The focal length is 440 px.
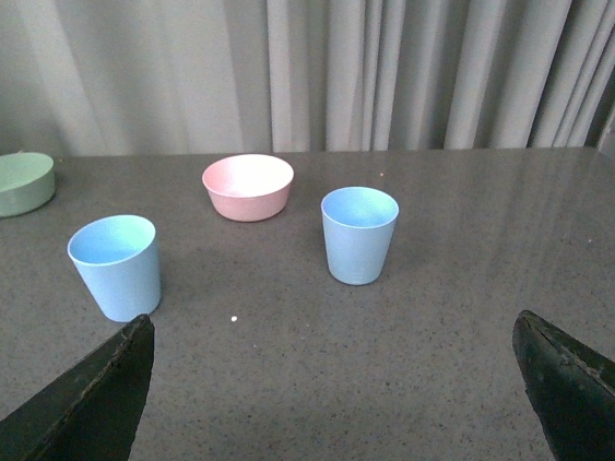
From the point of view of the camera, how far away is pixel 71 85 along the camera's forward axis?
2.163 feet

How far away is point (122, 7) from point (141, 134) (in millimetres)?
201

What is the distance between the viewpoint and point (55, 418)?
6.6 centimetres

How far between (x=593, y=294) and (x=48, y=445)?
512 millimetres

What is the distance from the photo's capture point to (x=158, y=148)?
2.470ft

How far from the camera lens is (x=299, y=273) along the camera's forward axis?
0.476m

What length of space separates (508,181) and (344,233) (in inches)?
14.60

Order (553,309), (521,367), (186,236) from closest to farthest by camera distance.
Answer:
(521,367) < (553,309) < (186,236)

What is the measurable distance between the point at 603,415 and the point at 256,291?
1.286ft

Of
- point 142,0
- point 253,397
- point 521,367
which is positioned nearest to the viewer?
point 521,367

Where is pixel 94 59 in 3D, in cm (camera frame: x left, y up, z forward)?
(32.5, 26.1, 64.8)

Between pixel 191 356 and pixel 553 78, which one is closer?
pixel 191 356

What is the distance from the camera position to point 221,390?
13.80 inches

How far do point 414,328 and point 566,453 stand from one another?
1.091 feet

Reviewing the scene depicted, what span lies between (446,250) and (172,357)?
0.324 metres

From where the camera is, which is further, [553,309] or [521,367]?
[553,309]

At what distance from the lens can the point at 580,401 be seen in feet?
0.264

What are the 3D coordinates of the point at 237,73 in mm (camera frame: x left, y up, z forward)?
(109, 245, 673)

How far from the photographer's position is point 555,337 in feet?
0.290

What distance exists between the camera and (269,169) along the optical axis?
24.40 inches

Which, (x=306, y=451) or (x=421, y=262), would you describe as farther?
(x=421, y=262)

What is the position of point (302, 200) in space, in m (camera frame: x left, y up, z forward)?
(0.008, 0.042, 0.608)

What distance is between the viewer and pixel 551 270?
484mm
